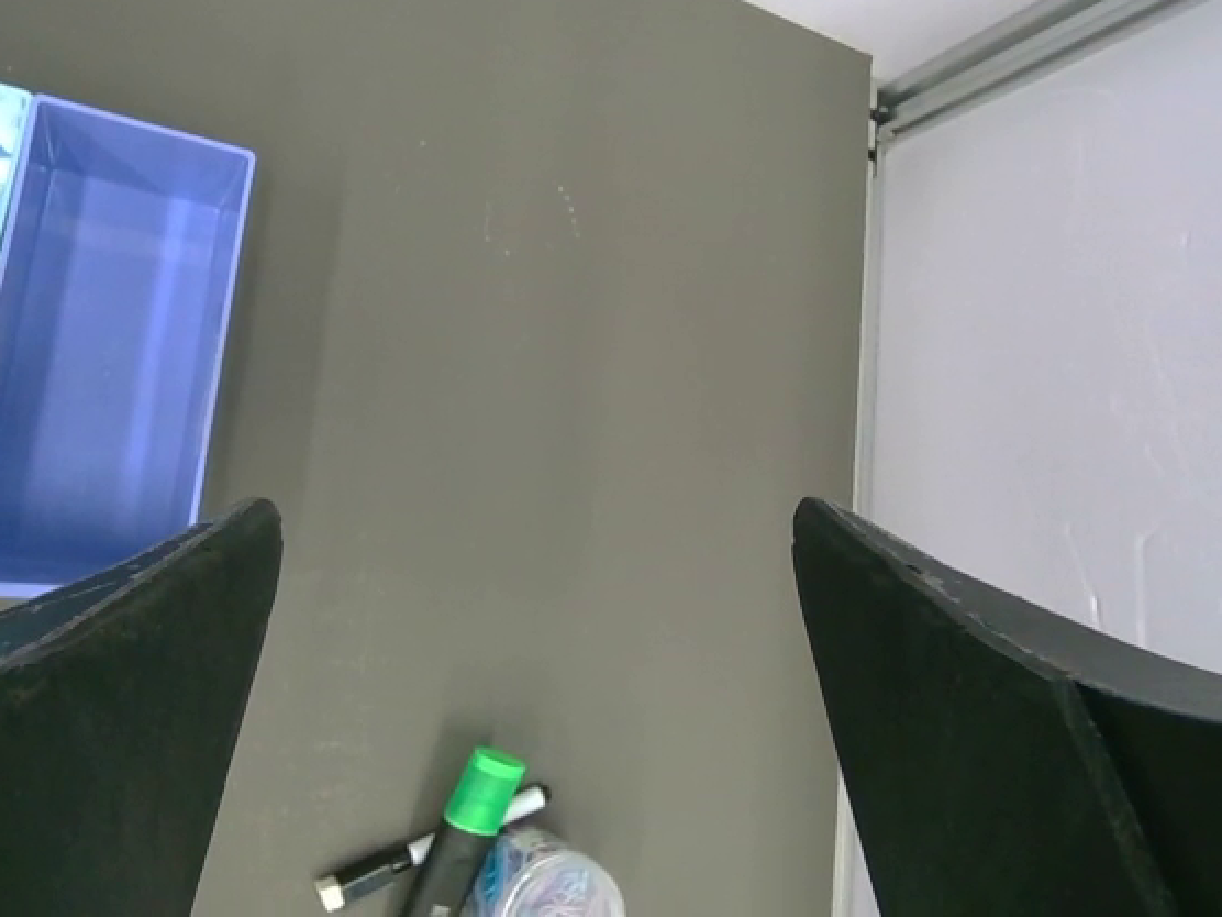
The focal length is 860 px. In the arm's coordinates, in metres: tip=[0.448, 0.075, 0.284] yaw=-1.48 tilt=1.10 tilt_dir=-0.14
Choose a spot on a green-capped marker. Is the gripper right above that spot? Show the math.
Green-capped marker: at (462, 819)
Going straight down, the gripper lands at: (294, 533)
Error right in the picture ≈ 0.073 m
Error up in the picture ≈ -0.121 m
Picture right, in the arm's axes = (cos(yaw), sin(yaw)) = (cos(-1.48), sin(-1.48)) = (0.091, -0.996)
Picture up, in the arm's axes = (-sin(yaw), cos(yaw)) = (0.996, 0.091)
Move = error right × picture right + error up × picture up = 0.073 × (0.091, -0.996) + (-0.121) × (0.996, 0.091) = (-0.114, -0.084) m
New position = tip + move = (0.448, 0.075) + (-0.114, -0.084) = (0.334, -0.009) m
Length of the move = √((-0.114)² + (-0.084)²) = 0.142 m
Lined up (within 0.02 m)? 0.142 ≥ 0.02, so no
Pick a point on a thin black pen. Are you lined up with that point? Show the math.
Thin black pen: at (381, 869)
Going straight down, the gripper lands at: (294, 533)
Error right in the picture ≈ 0.044 m
Error up in the picture ≈ -0.145 m
Picture right, in the arm's axes = (cos(yaw), sin(yaw)) = (cos(-1.48), sin(-1.48)) = (0.091, -0.996)
Picture up, in the arm's axes = (-sin(yaw), cos(yaw)) = (0.996, 0.091)
Move = error right × picture right + error up × picture up = 0.044 × (0.091, -0.996) + (-0.145) × (0.996, 0.091) = (-0.140, -0.057) m
New position = tip + move = (0.448, 0.075) + (-0.140, -0.057) = (0.308, 0.018) m
Length of the move = √((-0.140)² + (-0.057)²) = 0.151 m
Lined up (within 0.02 m)? 0.151 ≥ 0.02, so no
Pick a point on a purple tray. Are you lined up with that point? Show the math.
Purple tray: at (93, 366)
Going straight down, the gripper lands at: (294, 533)
Error right in the picture ≈ -0.086 m
Error up in the picture ≈ 0.067 m
Picture right, in the arm's axes = (cos(yaw), sin(yaw)) = (cos(-1.48), sin(-1.48)) = (0.091, -0.996)
Picture up, in the arm's axes = (-sin(yaw), cos(yaw)) = (0.996, 0.091)
Move = error right × picture right + error up × picture up = -0.086 × (0.091, -0.996) + 0.067 × (0.996, 0.091) = (0.059, 0.092) m
New position = tip + move = (0.448, 0.075) + (0.059, 0.092) = (0.507, 0.167) m
Length of the move = √(0.059² + 0.092²) = 0.109 m
Lined up (within 0.02 m)? 0.109 ≥ 0.02, so no
